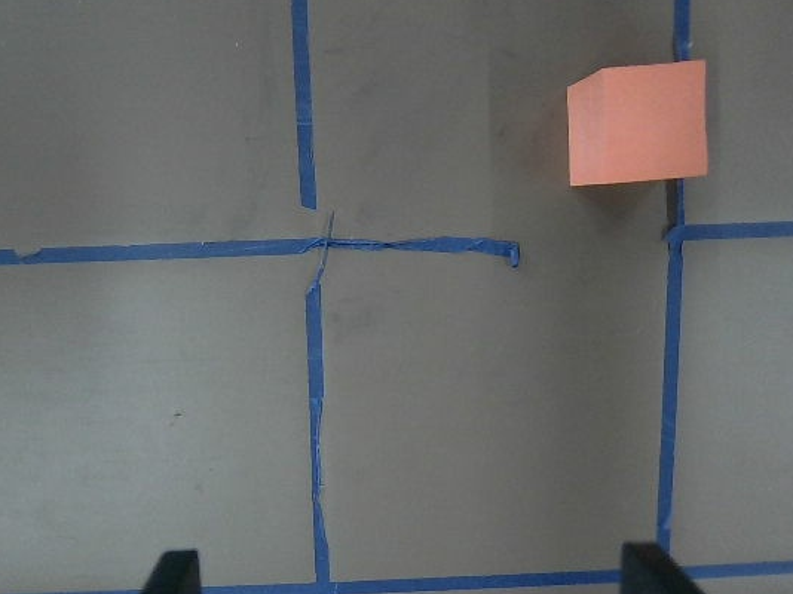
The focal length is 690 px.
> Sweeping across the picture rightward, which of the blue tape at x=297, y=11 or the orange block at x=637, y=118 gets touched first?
the blue tape
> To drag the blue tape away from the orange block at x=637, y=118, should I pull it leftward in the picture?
yes
